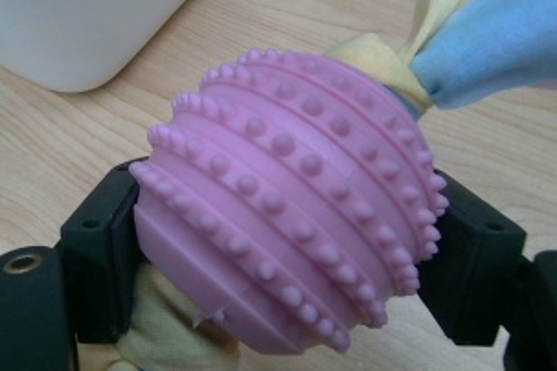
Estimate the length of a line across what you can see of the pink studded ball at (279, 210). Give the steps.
Real size: about 4.8 cm
Edges: (192, 299), (393, 97)
Size in pixels = sqrt((393 - 192)^2 + (299 - 97)^2) = 285 px
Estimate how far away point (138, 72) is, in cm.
23.6
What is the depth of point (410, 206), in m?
0.07
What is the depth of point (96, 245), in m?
0.07
